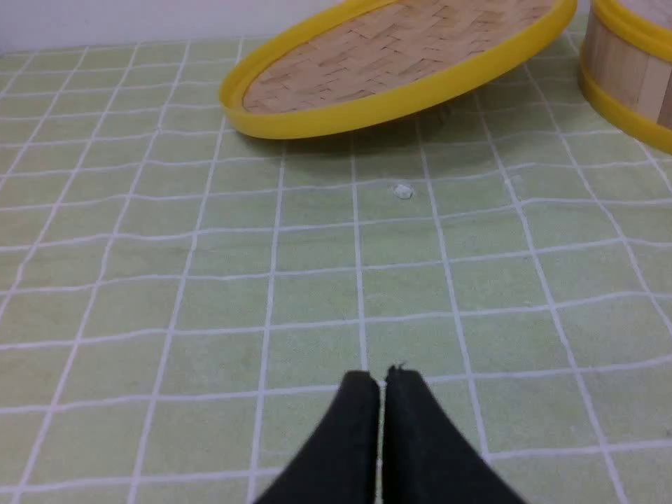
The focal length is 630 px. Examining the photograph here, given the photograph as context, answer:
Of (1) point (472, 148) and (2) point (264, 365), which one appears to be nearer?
(2) point (264, 365)

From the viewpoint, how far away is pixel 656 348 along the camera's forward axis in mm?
263

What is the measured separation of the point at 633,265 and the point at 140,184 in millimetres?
273

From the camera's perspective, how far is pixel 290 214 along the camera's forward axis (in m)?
0.346

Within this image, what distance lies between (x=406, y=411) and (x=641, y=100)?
33.8 cm

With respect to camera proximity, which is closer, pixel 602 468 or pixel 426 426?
pixel 426 426

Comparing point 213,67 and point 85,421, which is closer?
point 85,421

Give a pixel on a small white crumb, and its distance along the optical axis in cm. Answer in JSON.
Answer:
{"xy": [402, 190], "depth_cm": 35.4}

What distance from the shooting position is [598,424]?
9.39 inches

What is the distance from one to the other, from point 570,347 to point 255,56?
30.7 cm

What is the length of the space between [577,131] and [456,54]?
8.9cm

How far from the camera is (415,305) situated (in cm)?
29.0

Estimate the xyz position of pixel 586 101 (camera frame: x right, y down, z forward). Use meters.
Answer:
(0.167, -0.100, 0.417)

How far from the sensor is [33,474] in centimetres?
24.2

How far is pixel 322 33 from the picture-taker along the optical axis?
1.585ft

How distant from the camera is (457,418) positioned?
0.245 metres

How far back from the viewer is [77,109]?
0.447 meters

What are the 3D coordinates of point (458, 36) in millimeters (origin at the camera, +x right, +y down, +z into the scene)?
(81, -143, 417)
